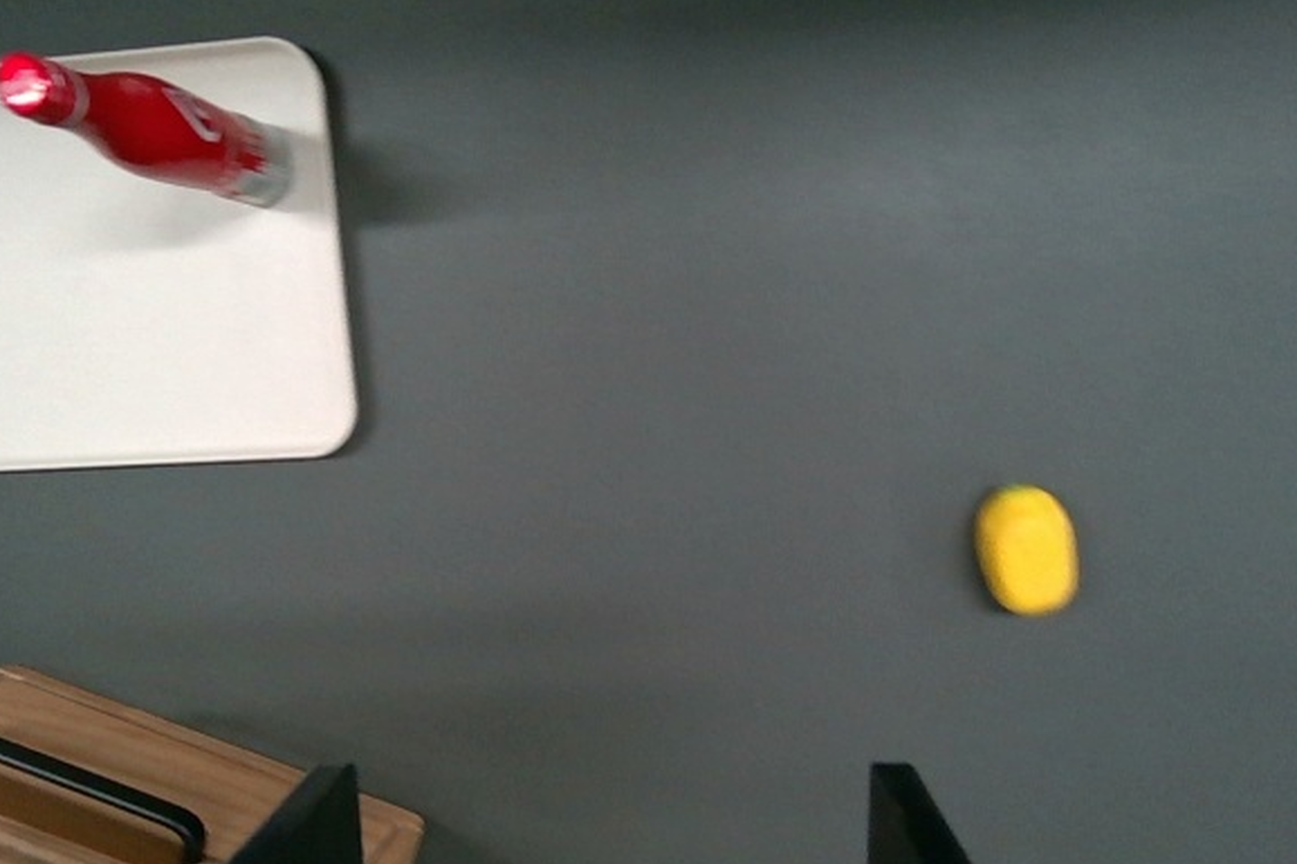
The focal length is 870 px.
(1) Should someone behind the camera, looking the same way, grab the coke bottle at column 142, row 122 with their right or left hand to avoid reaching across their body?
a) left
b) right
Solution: a) left
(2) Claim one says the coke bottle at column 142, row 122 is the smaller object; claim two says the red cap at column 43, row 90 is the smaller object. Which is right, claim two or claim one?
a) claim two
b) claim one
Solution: a) claim two
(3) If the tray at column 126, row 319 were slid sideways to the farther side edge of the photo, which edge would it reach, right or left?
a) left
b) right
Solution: b) right
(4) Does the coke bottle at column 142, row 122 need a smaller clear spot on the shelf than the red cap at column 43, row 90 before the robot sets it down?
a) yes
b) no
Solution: b) no
